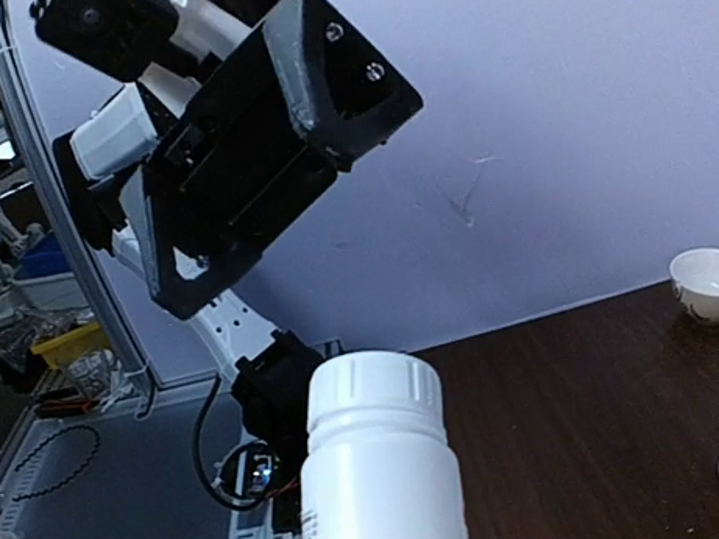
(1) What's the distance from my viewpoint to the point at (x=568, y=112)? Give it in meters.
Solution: Close to 0.628 meters.
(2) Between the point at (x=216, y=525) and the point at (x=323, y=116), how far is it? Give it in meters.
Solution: About 0.492 meters.
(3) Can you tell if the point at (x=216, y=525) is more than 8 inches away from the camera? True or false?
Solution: True.
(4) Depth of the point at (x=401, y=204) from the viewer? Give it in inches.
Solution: The depth is 26.4 inches.
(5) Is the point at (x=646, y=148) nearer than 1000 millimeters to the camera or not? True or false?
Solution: True.
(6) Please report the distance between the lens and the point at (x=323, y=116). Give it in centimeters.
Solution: The depth is 13.4 centimeters.
